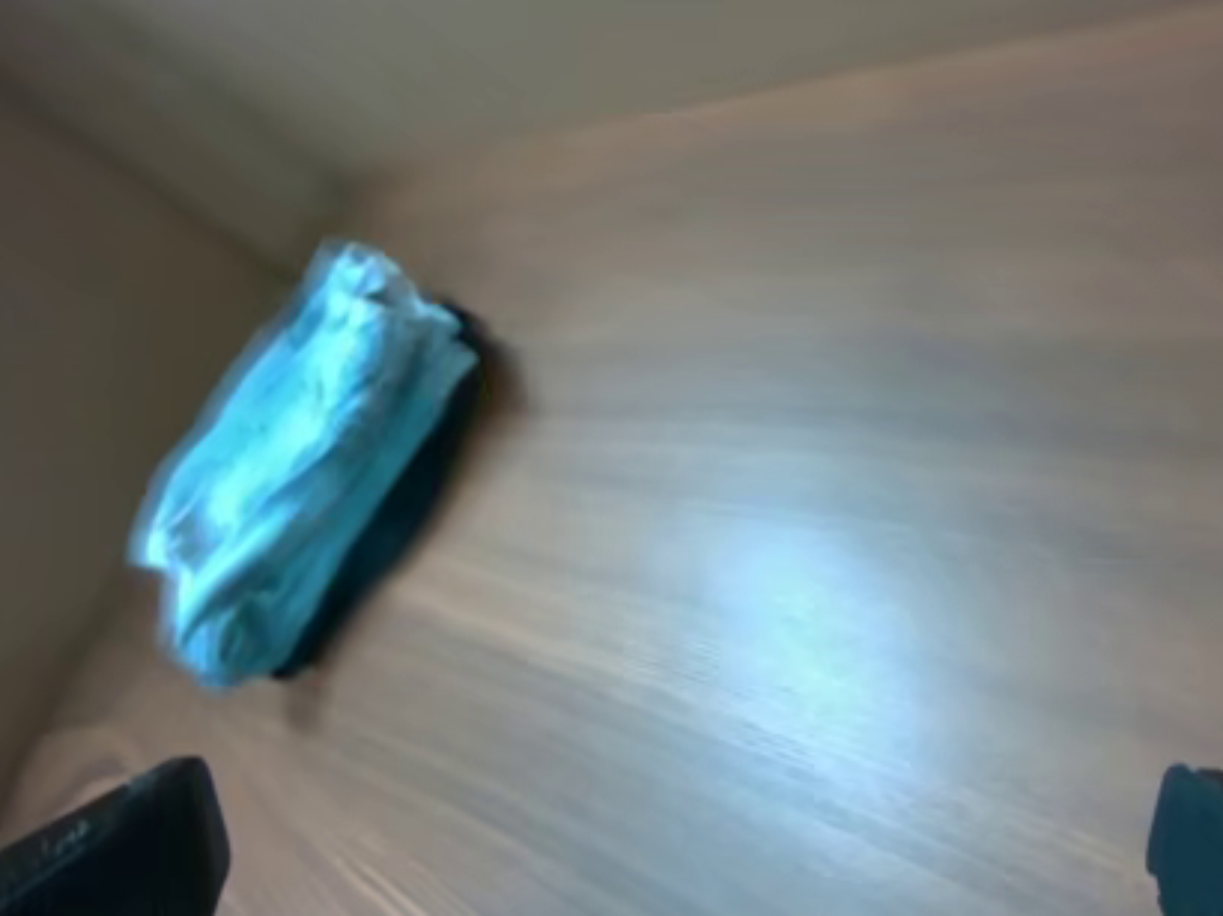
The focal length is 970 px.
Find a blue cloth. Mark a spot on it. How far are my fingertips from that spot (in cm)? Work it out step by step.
Where the fingertips would meet: at (707, 812), depth ≈ 9.5 cm
Blue cloth: at (323, 410), depth ≈ 59.5 cm
Ahead = object depth - fingertip depth = 59.5 - 9.5 = 50.0 cm
Right of the fingertips ≈ -23.7 cm
Down from the fingertips ≈ -6.4 cm
Straight-line distance = sqrt(ahead^2 + right^2 + down^2) = sqrt(50.0^2 + (-23.7)^2 + (-6.4)^2) = 55.7 cm
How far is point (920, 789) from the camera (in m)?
0.36
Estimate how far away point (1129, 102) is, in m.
0.44
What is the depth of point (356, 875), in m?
0.52
